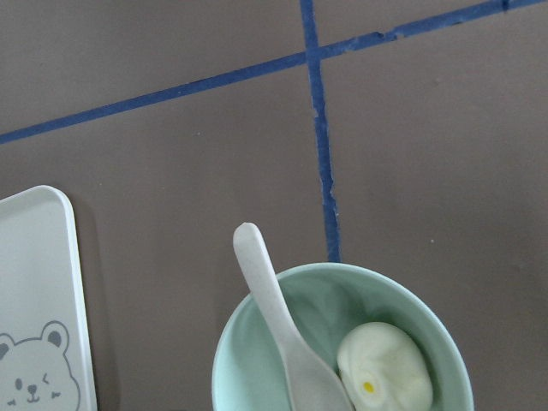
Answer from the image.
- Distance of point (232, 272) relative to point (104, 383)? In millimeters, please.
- 141 millimeters
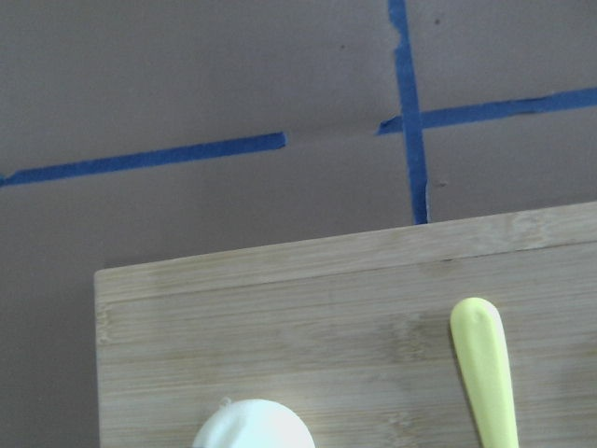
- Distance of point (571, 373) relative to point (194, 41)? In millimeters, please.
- 277 millimeters
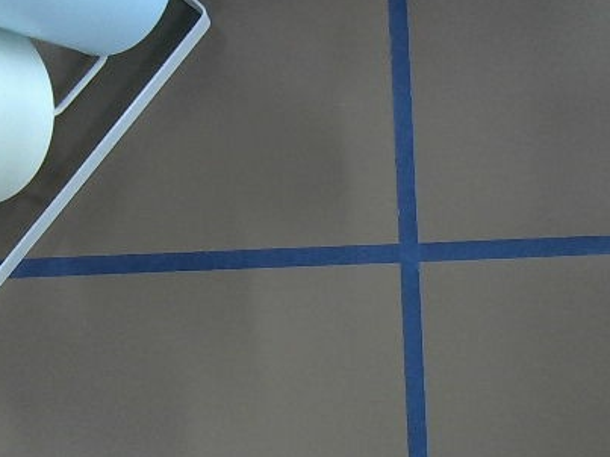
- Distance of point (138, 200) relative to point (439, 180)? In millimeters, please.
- 158 millimeters
